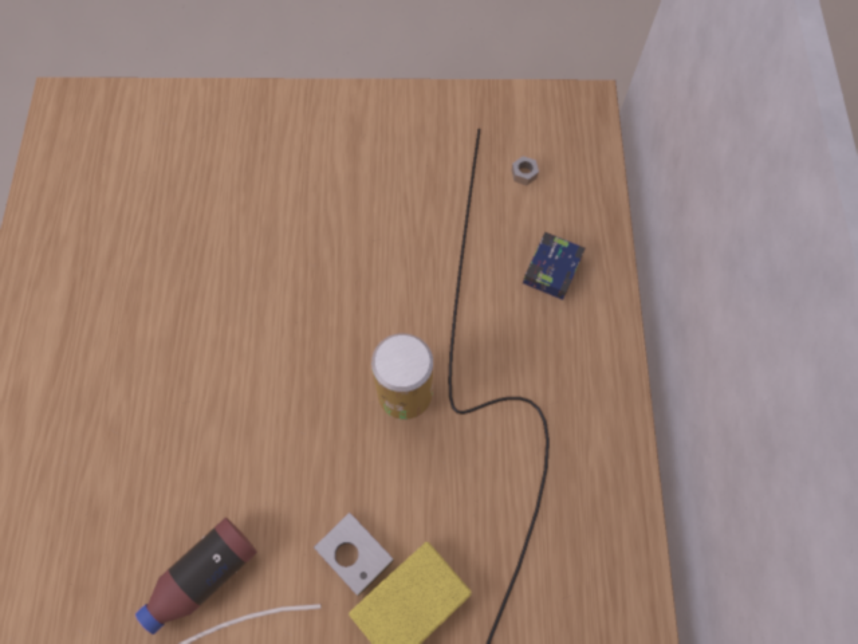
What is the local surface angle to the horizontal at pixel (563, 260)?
about 0 deg
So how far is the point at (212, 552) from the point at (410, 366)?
about 28.6cm
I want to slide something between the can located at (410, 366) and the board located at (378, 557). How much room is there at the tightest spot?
about 12.2cm
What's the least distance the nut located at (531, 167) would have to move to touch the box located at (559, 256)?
about 8.5cm
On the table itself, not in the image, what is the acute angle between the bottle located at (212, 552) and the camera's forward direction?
about 45 deg
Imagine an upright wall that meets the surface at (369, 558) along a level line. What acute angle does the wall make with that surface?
about 90 deg
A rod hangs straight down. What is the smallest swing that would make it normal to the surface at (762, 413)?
about 90 deg
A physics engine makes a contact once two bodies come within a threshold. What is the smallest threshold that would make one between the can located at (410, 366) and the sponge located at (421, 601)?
about 14.5cm
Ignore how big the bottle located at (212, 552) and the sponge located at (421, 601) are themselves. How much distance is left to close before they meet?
about 12.0cm
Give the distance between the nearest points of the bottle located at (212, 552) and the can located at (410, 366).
about 21.1cm
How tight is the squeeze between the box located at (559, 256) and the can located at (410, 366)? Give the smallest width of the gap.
about 17.7cm
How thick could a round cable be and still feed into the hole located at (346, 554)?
about 2.7cm
